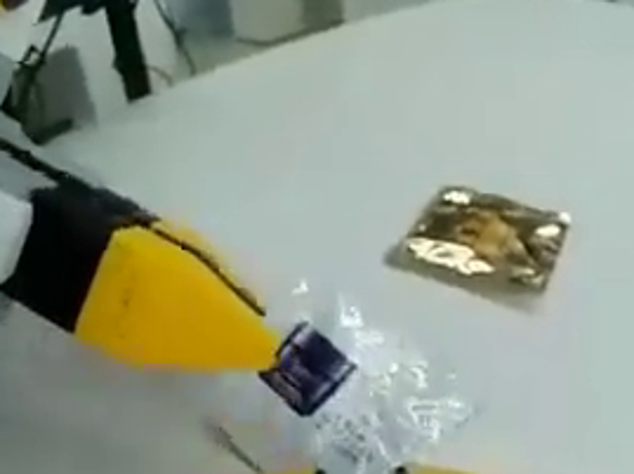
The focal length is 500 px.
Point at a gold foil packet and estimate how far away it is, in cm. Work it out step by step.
Position in the image: (481, 239)
Endpoints: (415, 223), (556, 259)
Size in pixels = sqrt((556 - 415)**2 + (259 - 223)**2) = 146 px
Real size ~ 6.2 cm
Depth = focal length * real size / size in pixels = 500 * 6.2 / 146 = 21.2 cm
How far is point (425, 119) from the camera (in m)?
0.310
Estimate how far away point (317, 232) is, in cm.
21.9
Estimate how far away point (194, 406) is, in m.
0.148
